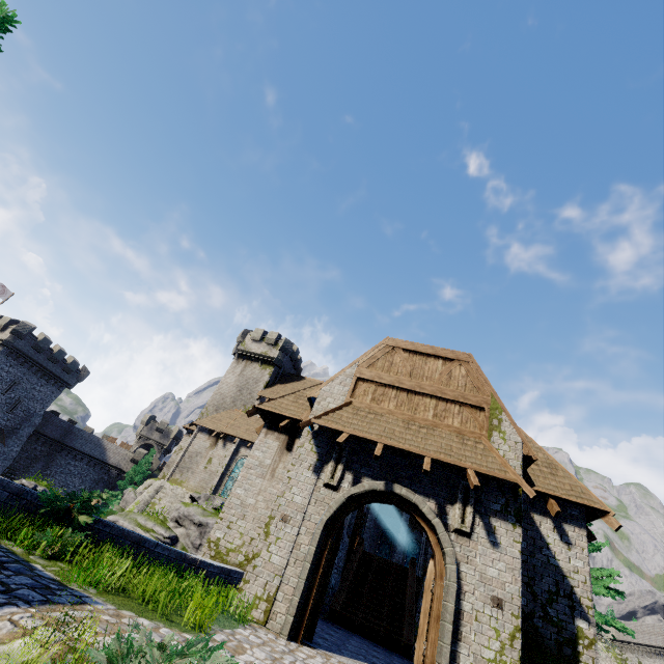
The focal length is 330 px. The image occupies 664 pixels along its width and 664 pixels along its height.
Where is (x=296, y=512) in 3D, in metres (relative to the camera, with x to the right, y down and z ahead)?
(-0.99, 5.00, 9.22)

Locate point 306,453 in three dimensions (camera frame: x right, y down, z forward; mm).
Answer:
(-781, 3746, 10203)

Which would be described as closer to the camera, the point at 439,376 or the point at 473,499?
the point at 473,499

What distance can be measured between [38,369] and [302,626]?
50.5 m

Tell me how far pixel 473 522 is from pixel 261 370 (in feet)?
116

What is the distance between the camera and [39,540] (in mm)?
5770

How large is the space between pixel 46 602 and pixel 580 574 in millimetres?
13178

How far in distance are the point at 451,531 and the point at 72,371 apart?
53898 millimetres

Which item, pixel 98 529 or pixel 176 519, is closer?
pixel 98 529

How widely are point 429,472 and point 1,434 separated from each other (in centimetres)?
5301

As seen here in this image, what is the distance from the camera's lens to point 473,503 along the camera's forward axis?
881 centimetres

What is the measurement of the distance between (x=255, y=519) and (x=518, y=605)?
27.2ft

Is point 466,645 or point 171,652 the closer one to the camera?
point 171,652

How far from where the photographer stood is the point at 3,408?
39875 mm

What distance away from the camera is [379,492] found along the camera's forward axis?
30.5 ft

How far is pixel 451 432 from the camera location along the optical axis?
1012cm

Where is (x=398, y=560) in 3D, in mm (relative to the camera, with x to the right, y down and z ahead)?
(5751, 19660, 28531)

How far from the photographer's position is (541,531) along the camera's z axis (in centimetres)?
1082

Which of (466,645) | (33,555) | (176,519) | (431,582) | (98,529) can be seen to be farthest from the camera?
(176,519)

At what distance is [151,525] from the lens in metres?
15.4

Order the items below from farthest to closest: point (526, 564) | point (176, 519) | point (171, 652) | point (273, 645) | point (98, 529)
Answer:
point (176, 519)
point (526, 564)
point (98, 529)
point (273, 645)
point (171, 652)

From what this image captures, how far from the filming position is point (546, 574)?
399 inches

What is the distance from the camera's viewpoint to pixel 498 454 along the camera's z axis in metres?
9.19
